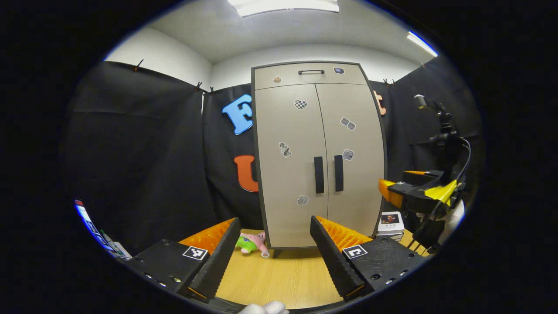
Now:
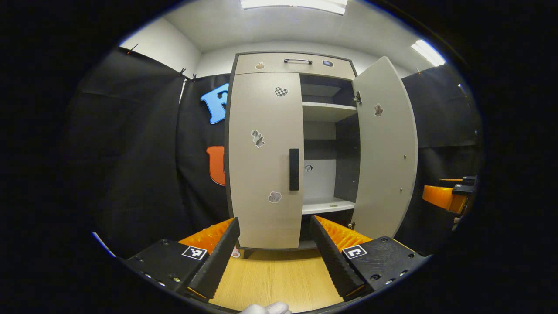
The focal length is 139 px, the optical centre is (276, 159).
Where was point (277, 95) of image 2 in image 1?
[298, 108]
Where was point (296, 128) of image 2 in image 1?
[318, 137]
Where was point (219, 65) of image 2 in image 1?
[232, 75]
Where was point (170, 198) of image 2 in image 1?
[200, 205]
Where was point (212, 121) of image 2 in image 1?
[236, 132]
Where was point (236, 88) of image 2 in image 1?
[259, 103]
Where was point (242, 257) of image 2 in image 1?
[271, 256]
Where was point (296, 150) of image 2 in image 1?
[320, 157]
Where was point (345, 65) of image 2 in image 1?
[355, 70]
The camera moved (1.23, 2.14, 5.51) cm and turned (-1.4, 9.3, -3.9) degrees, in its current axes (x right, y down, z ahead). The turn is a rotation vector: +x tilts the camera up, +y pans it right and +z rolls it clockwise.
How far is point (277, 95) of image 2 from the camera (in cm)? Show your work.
Match in image 1: (298, 108)
Lens distortion: too large to triangulate
Depth by eye: about 42.5 cm
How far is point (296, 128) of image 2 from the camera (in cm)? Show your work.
Match in image 1: (318, 137)
Lens distortion: small
With the camera's turn undone = (318, 137) rotated by (1.4, -9.3, 3.9) degrees = (296, 136)
Shift in y = 136 - 128 = 8 px, too small to triangulate
Depth by eye: about 43.4 cm
